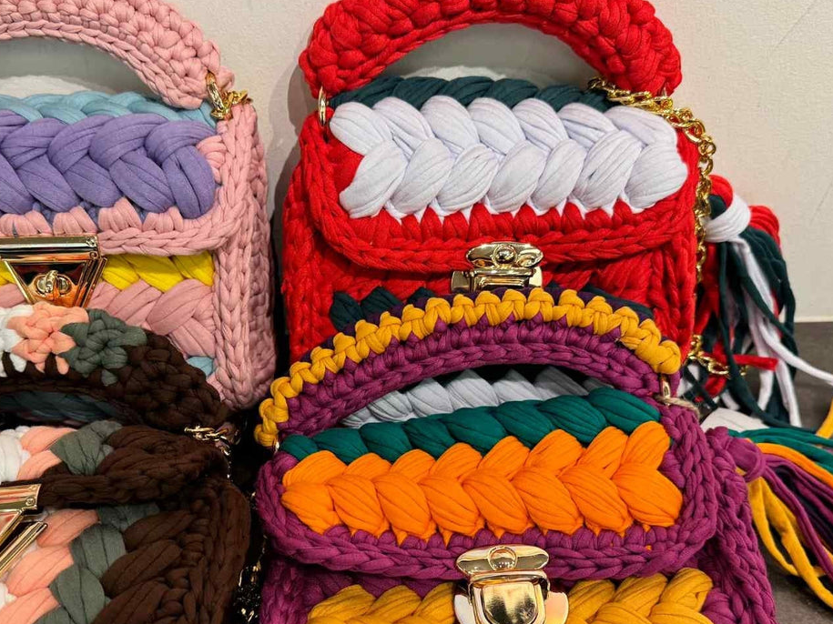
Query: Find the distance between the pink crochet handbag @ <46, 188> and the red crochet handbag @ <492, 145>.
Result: Somewhere around 0.201 metres.
